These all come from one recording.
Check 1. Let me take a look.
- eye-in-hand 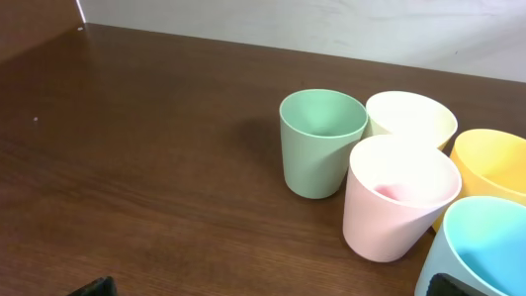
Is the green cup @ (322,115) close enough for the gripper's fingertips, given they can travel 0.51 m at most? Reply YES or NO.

YES

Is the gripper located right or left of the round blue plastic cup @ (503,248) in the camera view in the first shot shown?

left

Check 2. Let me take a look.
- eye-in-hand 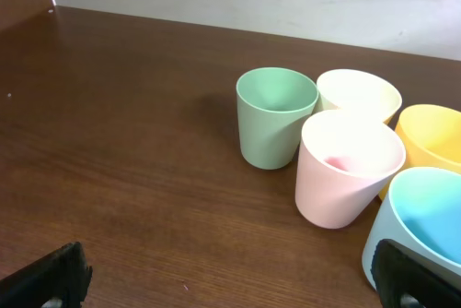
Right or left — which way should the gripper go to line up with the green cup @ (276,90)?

right

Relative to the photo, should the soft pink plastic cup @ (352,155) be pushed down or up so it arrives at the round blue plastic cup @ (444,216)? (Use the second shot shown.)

down

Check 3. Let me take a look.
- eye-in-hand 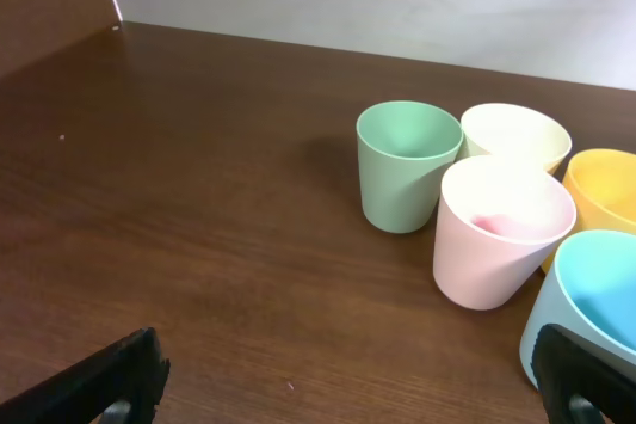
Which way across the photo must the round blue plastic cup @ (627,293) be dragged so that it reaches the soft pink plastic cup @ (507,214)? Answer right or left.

left

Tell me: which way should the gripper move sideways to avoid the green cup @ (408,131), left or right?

left

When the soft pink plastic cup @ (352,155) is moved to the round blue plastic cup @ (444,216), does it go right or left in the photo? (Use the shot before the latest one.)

right

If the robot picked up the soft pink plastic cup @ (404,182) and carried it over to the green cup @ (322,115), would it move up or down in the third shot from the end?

up

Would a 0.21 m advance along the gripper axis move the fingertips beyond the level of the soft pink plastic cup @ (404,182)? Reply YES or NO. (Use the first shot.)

YES

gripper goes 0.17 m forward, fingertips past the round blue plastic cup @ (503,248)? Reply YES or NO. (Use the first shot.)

YES

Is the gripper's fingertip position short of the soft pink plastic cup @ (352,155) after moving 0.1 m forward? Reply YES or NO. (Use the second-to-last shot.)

YES

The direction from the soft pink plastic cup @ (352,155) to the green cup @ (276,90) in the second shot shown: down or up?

up

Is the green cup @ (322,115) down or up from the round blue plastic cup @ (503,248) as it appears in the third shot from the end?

up

